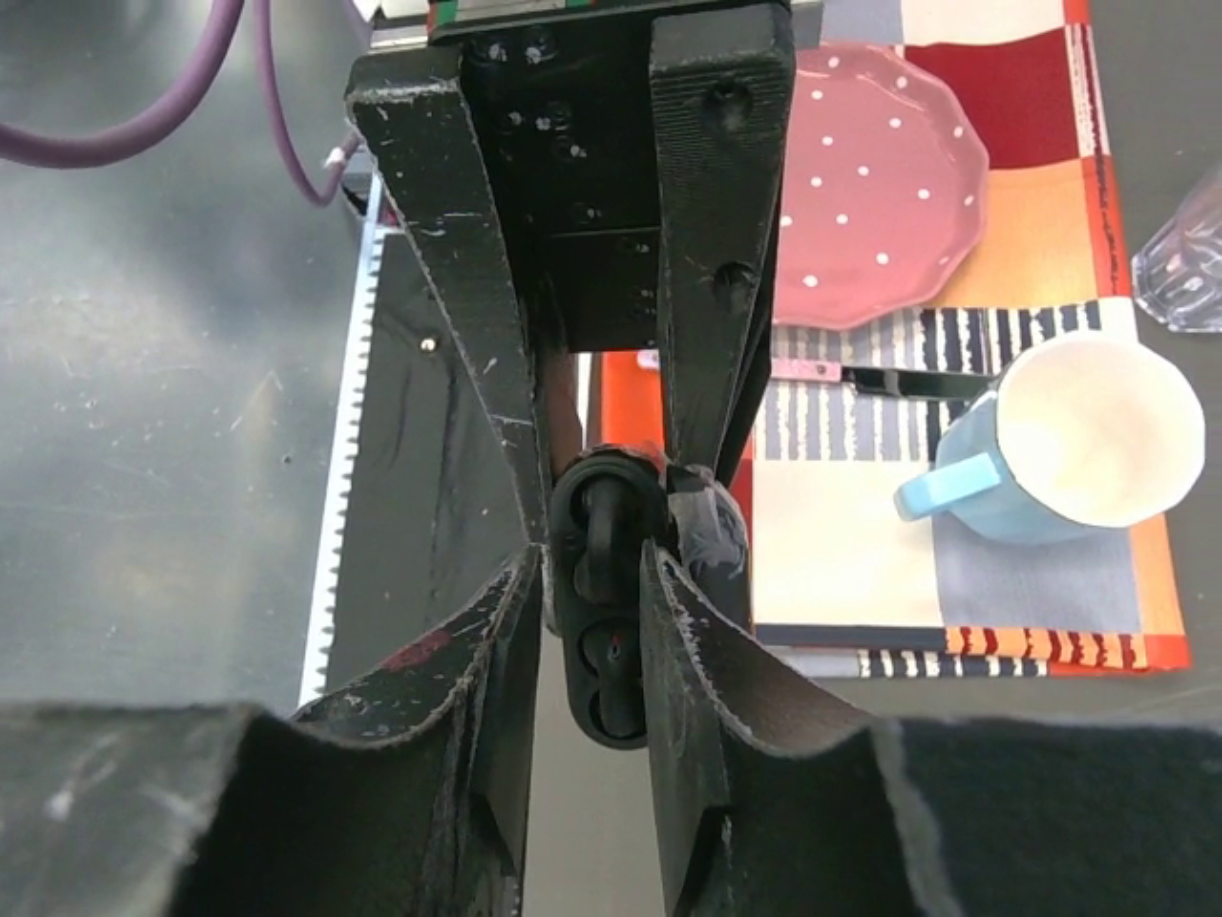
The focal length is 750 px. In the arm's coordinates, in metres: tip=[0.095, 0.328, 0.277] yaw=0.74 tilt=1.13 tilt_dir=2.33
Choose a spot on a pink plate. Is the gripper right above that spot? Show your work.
Pink plate: pixel (888, 161)
Going straight down, the gripper lands at: (592, 566)
Gap right in the picture: about 0.162 m
Gap up in the picture: about 0.273 m
Picture right, in the arm's axes = (cos(yaw), sin(yaw)) = (cos(0.74), sin(0.74)) = (0.738, 0.674)
Picture up, in the arm's axes = (-sin(yaw), cos(yaw)) = (-0.674, 0.738)
Move = gap right * picture right + gap up * picture up = 0.162 * (0.738, 0.674) + 0.273 * (-0.674, 0.738) = (-0.064, 0.311) m
New position = tip + move = (0.095, 0.328) + (-0.064, 0.311) = (0.031, 0.639) m
Length of the move = sqrt((-0.064)^2 + 0.311^2) = 0.318 m
Lined up (within 0.02 m)? 0.318 >= 0.02, so no
